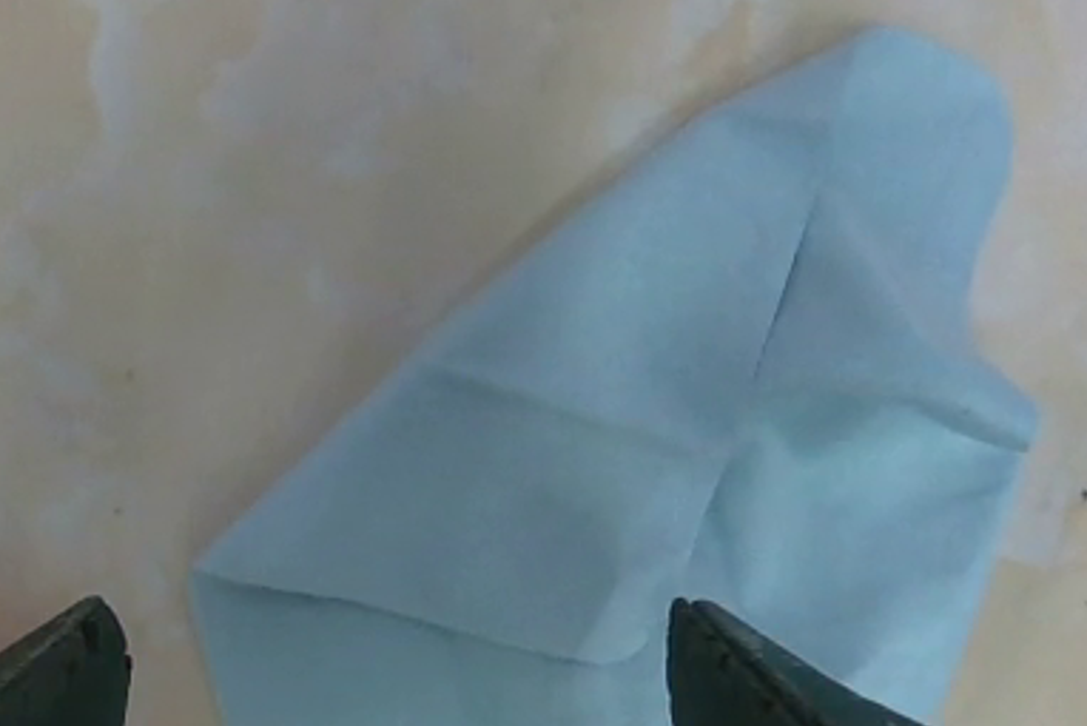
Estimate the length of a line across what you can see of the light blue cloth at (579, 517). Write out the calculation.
True span ≈ 12.9 cm
Endpoints: (213, 683), (971, 342)
Span in the image = √((971 - 213)² + (683 - 342)²) = 831 px
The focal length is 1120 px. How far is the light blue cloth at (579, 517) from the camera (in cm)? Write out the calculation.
Depth = focal length · true span / span in the image = 1120 · 12.9 / 831 = 17.4 cm
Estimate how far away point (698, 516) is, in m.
0.172
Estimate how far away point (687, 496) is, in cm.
17.1
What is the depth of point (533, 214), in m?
0.168
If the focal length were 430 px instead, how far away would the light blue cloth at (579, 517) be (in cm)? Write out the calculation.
Depth = focal length · true span / span in the image = 430 · 12.9 / 831 = 6.7 cm
